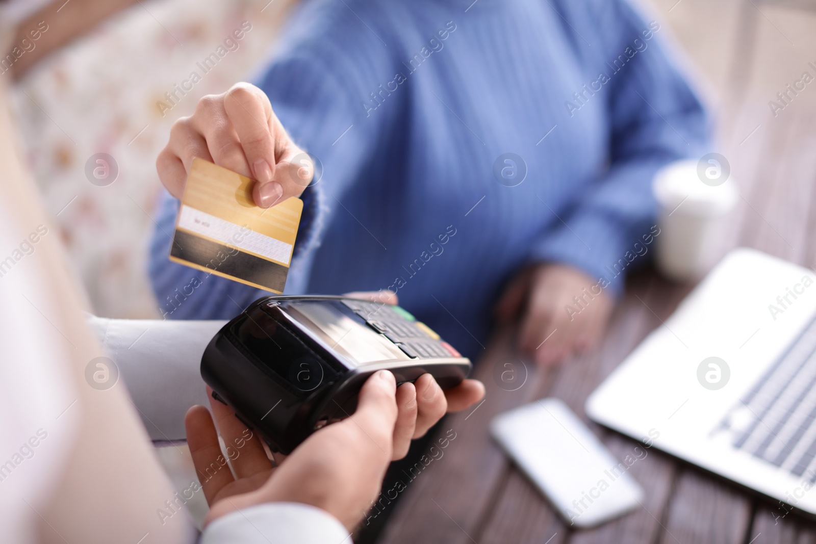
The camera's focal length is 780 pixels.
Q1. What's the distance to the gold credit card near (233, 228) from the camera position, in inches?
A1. About 19.5 inches.

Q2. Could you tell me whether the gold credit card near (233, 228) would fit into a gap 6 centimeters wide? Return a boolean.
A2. False

